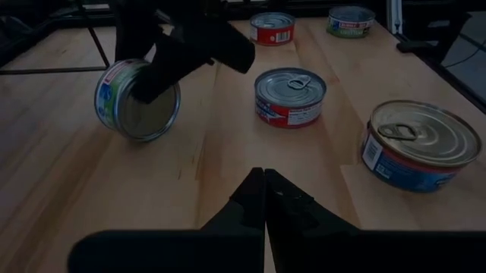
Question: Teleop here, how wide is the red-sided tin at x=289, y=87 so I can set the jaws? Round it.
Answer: 7 centimetres

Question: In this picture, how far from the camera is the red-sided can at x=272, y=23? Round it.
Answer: 45 centimetres

